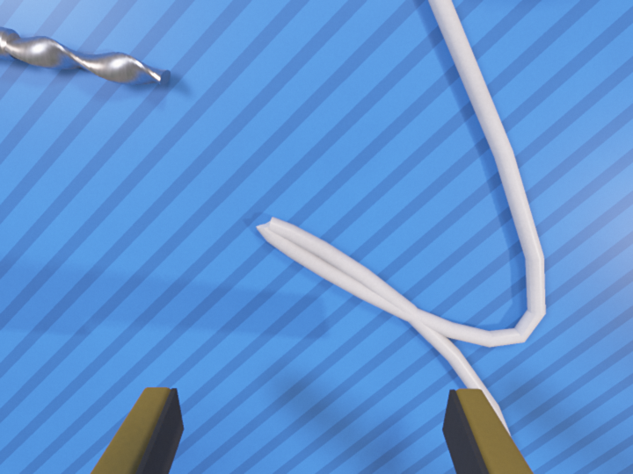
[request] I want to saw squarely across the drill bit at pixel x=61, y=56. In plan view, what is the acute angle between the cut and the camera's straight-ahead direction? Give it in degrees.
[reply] 11 degrees.
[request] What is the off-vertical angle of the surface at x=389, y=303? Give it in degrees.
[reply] 89 degrees.
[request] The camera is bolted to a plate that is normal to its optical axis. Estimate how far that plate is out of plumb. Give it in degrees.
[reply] 75 degrees.
